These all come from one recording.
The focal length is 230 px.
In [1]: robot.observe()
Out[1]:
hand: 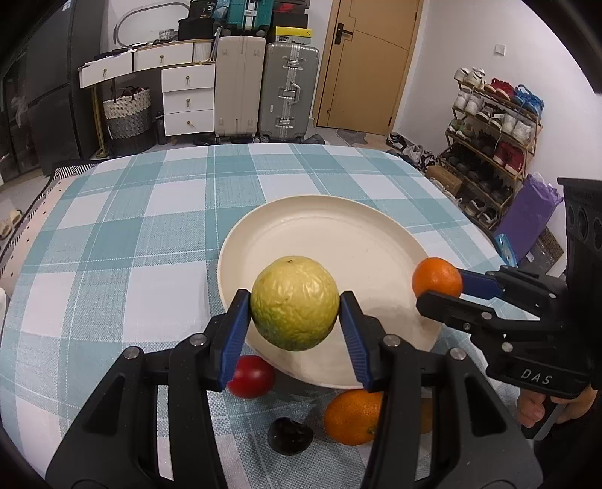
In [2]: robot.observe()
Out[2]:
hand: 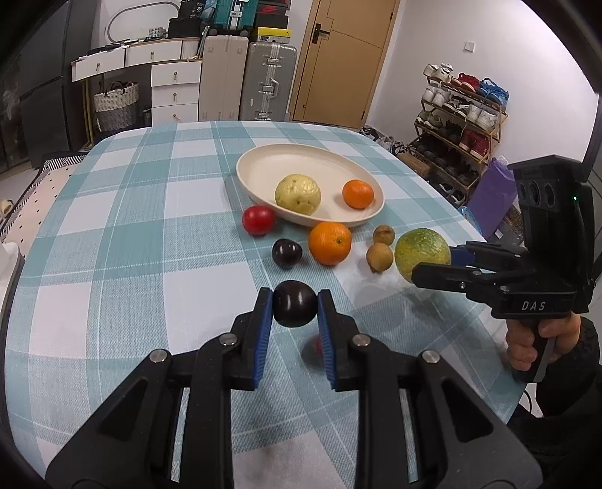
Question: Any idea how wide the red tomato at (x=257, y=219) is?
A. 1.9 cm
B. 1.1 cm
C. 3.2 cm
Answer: C.

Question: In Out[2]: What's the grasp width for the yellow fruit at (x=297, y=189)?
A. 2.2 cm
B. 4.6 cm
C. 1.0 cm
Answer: B.

